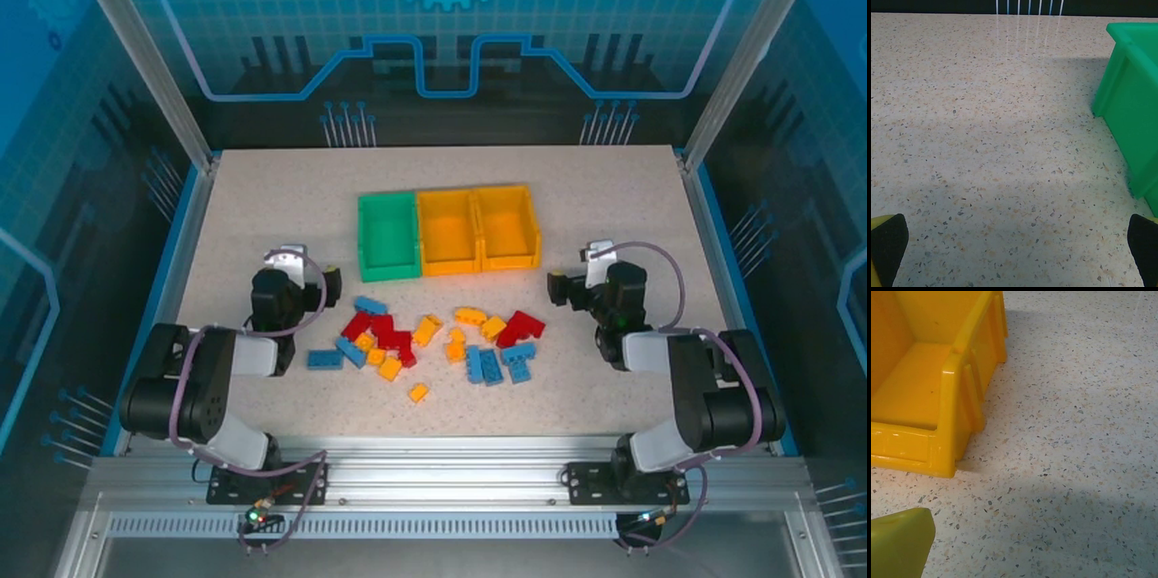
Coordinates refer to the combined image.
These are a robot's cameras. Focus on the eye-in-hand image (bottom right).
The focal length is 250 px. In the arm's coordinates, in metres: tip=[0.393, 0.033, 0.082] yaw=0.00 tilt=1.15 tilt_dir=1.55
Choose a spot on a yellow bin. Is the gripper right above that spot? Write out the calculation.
Yellow bin: pixel (975, 361)
Where the gripper would land: (1050, 562)
Error right in the image: about -0.051 m
Error up in the image: about 0.104 m
Image right, in the arm's axes = (cos(yaw), sin(yaw)) = (cos(0.00), sin(0.00)) = (1.000, 0.000)
Image up, in the arm's axes = (-sin(yaw), cos(yaw)) = (0.000, 1.000)
Move = error right * image right + error up * image up = -0.051 * (1.000, 0.000) + 0.104 * (0.000, 1.000) = (-0.051, 0.104) m
Target = tip + move = (0.393, 0.033) + (-0.051, 0.104) = (0.342, 0.137) m
Length of the move = sqrt((-0.051)^2 + 0.104^2) = 0.116 m
Lined up (within 0.02 m)? 0.116 >= 0.02, so no
